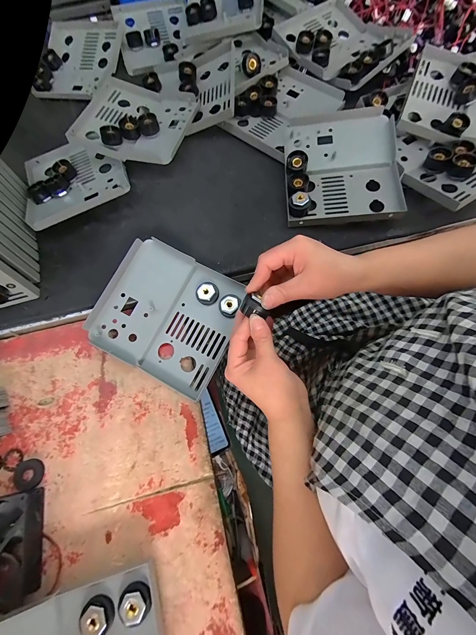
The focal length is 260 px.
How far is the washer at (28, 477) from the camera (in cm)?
30.0
